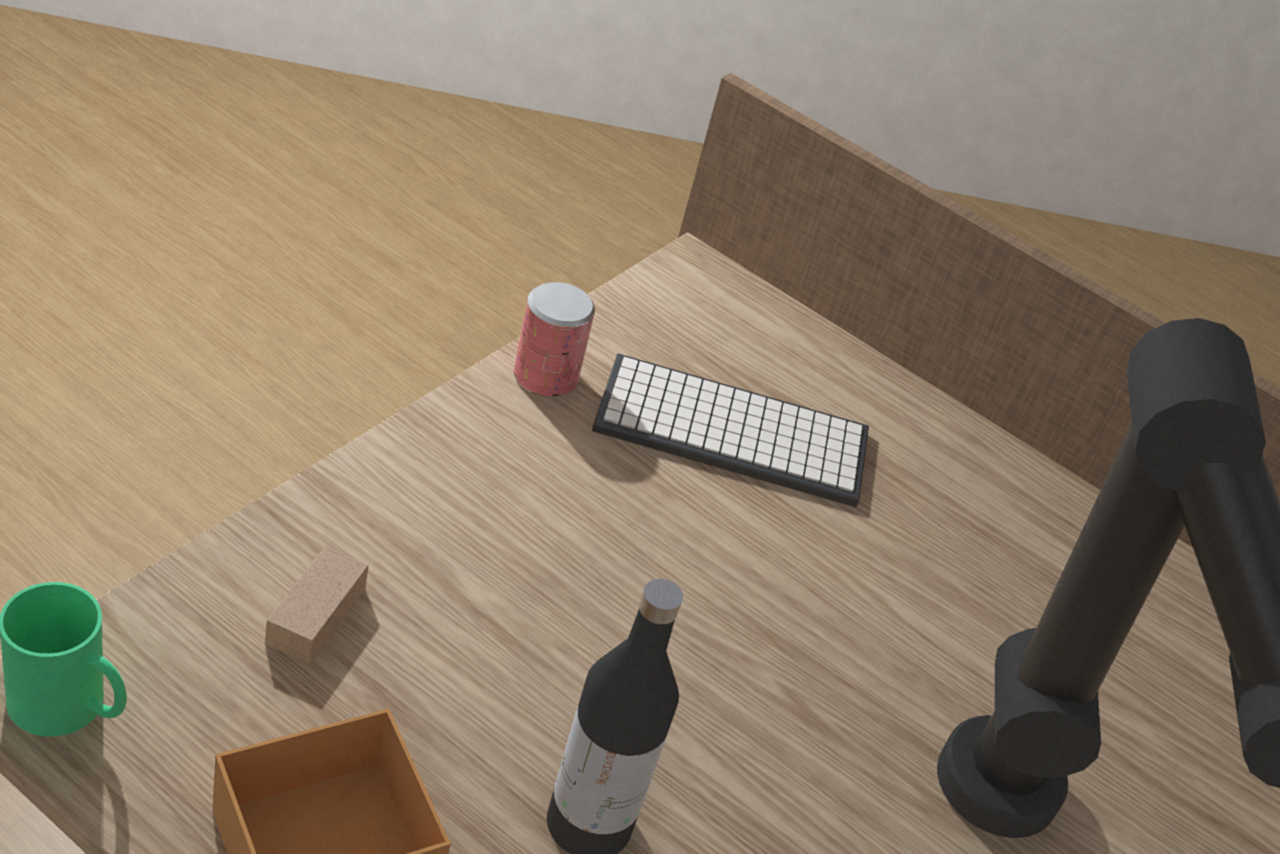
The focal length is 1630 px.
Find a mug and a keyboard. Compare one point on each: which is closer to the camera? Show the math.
Mug: pixel (61, 677), depth ≈ 131.8 cm
Keyboard: pixel (733, 429), depth ≈ 180.6 cm
Depths: 131.8 < 180.6
Closer: mug
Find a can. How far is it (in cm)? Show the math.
Position in the image: (553, 339)
Edge pixels: (542, 395), (565, 284)
Apparent size = √((565 − 542)² + (395 − 284)²) = 113 px
Real size ≈ 12.5 cm
Distance from the camera = focal length × real size / apparent size = 1630 × 12.5 / 113 = 180.3 cm
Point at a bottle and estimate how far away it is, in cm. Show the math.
Position in the image: (618, 732)
Edge pixels: (578, 704), (668, 731)
Apparent size = √((668 − 578)² + (731 − 704)²) = 94 px
Real size ≈ 7.4 cm
Distance from the camera = focal length × real size / apparent size = 1630 × 7.4 / 94 = 128.3 cm
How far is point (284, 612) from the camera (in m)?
1.469
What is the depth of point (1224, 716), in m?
1.662
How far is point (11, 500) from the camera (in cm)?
257.9
